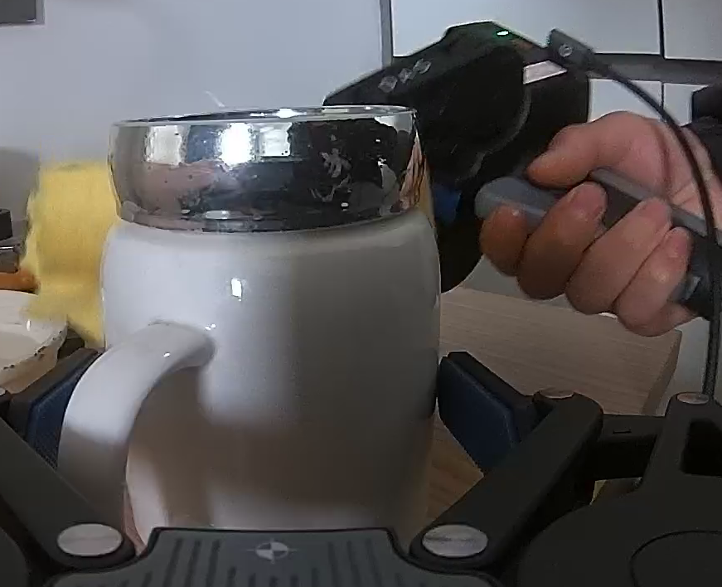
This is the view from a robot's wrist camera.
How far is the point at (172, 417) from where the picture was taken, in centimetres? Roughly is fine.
The point at (172, 417) sits about 11 centimetres away.

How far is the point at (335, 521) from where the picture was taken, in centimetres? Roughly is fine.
The point at (335, 521) sits about 12 centimetres away.

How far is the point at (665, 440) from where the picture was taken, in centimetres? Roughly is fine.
The point at (665, 440) sits about 9 centimetres away.

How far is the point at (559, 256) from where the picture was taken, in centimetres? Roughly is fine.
The point at (559, 256) sits about 23 centimetres away.

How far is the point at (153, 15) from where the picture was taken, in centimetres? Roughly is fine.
The point at (153, 15) sits about 50 centimetres away.

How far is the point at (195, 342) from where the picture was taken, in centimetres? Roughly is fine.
The point at (195, 342) sits about 11 centimetres away.

